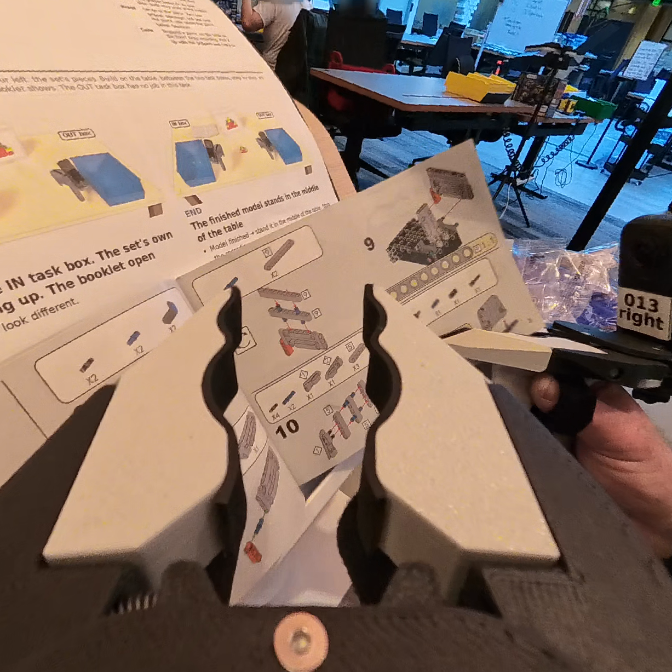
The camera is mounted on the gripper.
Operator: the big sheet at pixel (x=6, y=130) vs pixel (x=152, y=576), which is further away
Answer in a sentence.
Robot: Of the big sheet at pixel (x=6, y=130) and pixel (x=152, y=576), the camera is farther from the big sheet at pixel (x=6, y=130).
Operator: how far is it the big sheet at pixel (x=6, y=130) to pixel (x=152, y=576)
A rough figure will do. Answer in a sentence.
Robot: Measured point to point, the big sheet at pixel (x=6, y=130) and pixel (x=152, y=576) are 0.19 metres apart.
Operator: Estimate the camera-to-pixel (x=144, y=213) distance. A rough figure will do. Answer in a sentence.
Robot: The z-distance from the camera to pixel (x=144, y=213) is 0.20 metres.
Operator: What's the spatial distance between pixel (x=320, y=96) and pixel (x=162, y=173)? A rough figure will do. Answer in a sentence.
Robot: Between pixel (x=320, y=96) and pixel (x=162, y=173), the distance is 3.04 metres.
